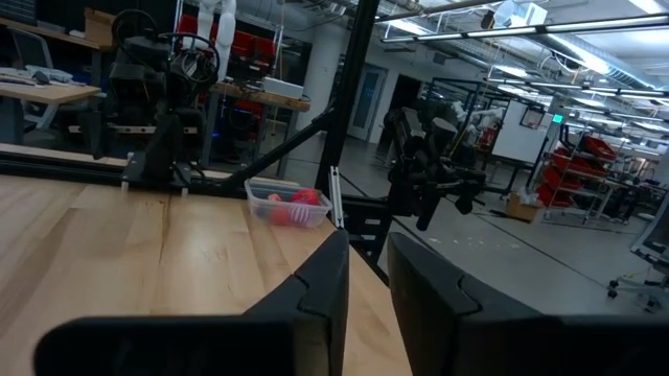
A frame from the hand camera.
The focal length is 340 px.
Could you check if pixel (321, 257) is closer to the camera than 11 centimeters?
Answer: yep
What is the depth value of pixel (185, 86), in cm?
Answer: 56.0 centimeters, roughly.
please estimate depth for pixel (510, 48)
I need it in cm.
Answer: The depth is 511.6 centimeters.
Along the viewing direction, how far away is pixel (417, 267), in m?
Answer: The camera is 0.077 meters from pixel (417, 267).
